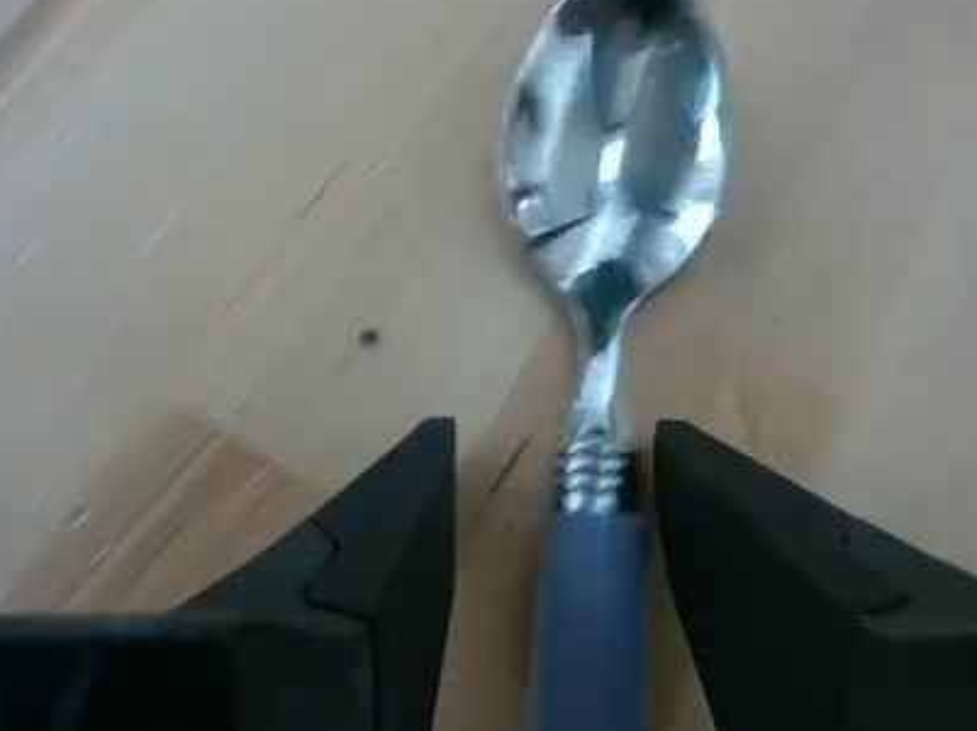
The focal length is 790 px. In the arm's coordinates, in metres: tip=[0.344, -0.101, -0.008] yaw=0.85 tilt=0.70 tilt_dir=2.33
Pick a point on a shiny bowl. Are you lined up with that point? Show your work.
Shiny bowl: pixel (615, 113)
Where the gripper would land if lowered vertically: (559, 451)
Gap right in the image ~ 0.008 m
Gap up in the image ~ 0.047 m
Image right, in the arm's axes = (cos(yaw), sin(yaw)) = (cos(0.85), sin(0.85)) = (0.660, 0.751)
Image up, in the arm's axes = (-sin(yaw), cos(yaw)) = (-0.751, 0.660)
Move = gap right * image right + gap up * image up = 0.008 * (0.660, 0.751) + 0.047 * (-0.751, 0.660) = (-0.030, 0.037) m
New position = tip + move = (0.344, -0.101) + (-0.030, 0.037) = (0.314, -0.064) m
Distance to move = sqrt((-0.030)**2 + 0.037**2) = 0.048 m
Lined up (within 0.02 m)? 0.048 >= 0.02, so no
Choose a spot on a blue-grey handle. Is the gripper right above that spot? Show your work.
Blue-grey handle: pixel (590, 598)
Where the gripper would land if lowered vertically: (559, 451)
Gap right in the image ~ 0.002 m
Gap up in the image ~ -0.019 m
Image right, in the arm's axes = (cos(yaw), sin(yaw)) = (cos(0.85), sin(0.85)) = (0.660, 0.751)
Image up, in the arm's axes = (-sin(yaw), cos(yaw)) = (-0.751, 0.660)
Move = gap right * image right + gap up * image up = 0.002 * (0.660, 0.751) + (-0.019) * (-0.751, 0.660) = (0.016, -0.011) m
New position = tip + move = (0.344, -0.101) + (0.016, -0.011) = (0.360, -0.112) m
Distance to move = sqrt(0.016**2 + (-0.011)**2) = 0.019 m
Lined up (within 0.02 m)? 0.019 < 0.02, so yes
